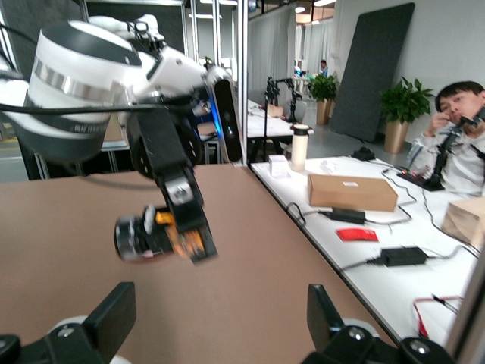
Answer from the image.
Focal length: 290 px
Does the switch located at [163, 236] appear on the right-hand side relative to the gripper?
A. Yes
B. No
B
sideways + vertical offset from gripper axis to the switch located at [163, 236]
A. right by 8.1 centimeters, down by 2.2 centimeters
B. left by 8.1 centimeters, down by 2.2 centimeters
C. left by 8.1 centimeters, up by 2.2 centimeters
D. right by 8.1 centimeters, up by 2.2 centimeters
B
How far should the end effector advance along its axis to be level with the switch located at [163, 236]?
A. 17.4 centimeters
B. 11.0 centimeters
A
